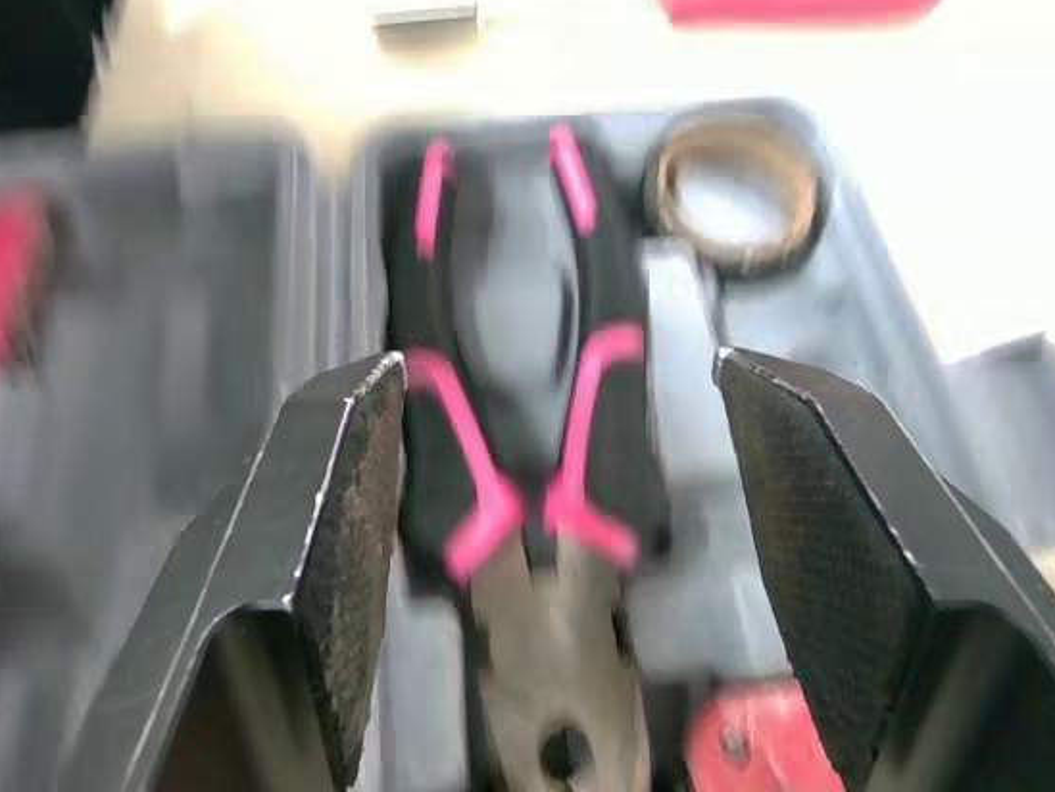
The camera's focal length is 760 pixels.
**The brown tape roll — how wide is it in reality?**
4.1 cm, roughly.

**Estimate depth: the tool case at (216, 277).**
18.0 cm, roughly.

